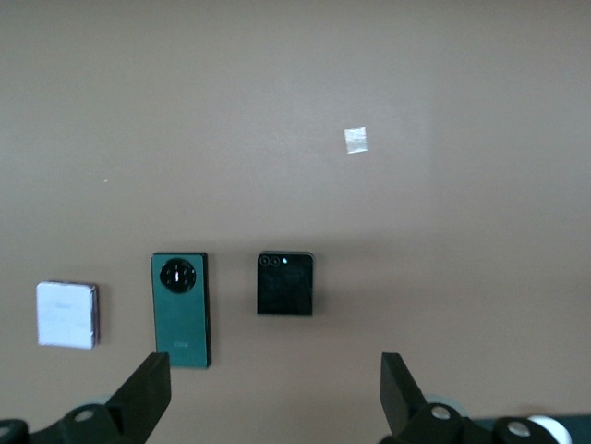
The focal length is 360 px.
required jaw opening for the phone @ <286, 272> (centimeters) ... 6.9
camera-to-phone @ <286, 272> distance (centimeters) ... 45.0
